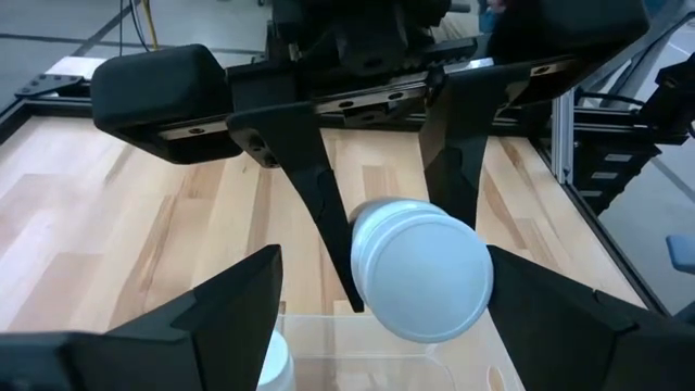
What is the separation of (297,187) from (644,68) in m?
1.51

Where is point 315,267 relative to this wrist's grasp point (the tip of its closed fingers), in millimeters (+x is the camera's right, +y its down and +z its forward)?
(-46, 50, 248)

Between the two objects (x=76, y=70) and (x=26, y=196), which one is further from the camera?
(x=76, y=70)

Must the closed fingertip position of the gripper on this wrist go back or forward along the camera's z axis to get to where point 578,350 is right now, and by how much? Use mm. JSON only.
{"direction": "back", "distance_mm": 43}

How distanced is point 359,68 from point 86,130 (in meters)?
0.51

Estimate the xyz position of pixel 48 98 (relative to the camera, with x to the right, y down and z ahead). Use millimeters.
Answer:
(-429, -144, 494)

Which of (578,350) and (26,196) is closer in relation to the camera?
(578,350)

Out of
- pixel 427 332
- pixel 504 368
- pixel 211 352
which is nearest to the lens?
pixel 211 352

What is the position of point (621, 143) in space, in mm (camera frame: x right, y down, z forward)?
(444, -91, 570)

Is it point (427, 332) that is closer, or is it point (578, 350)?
point (578, 350)

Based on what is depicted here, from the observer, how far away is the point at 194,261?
1.142 ft

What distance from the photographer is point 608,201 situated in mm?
662

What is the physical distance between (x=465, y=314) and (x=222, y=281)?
0.215 feet

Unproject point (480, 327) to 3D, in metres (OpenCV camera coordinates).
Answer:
(0.122, 0.120, 0.329)

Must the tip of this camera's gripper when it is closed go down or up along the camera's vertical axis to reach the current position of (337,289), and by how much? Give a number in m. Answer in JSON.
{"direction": "down", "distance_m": 0.068}

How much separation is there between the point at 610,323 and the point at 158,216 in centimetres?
41.2

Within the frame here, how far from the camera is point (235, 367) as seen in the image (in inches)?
2.88

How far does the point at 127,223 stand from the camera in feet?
1.22

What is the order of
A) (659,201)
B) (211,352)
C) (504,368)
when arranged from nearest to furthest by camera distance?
(211,352) < (504,368) < (659,201)

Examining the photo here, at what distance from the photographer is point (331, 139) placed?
0.51m

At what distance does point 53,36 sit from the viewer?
7.652ft

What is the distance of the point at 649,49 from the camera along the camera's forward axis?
1126 mm

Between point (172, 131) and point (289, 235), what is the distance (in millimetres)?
257

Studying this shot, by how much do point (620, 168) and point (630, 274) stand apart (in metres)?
0.31

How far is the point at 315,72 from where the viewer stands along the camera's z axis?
0.13 metres

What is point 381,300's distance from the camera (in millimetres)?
98

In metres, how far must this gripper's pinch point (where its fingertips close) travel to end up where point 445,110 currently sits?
0.06
